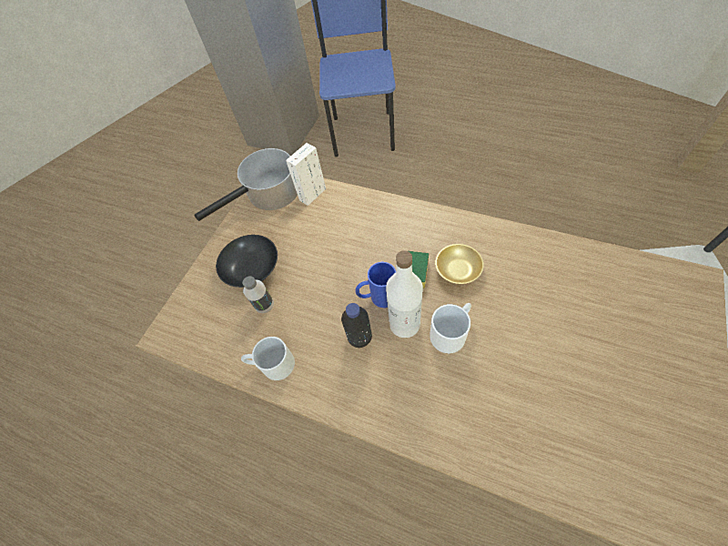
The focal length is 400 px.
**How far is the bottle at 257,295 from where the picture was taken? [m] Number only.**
0.970

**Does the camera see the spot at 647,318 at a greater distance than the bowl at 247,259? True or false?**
false

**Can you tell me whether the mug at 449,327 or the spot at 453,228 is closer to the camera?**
mug at 449,327

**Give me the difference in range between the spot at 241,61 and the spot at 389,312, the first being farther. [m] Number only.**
1.308

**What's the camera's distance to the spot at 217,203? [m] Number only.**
1.108

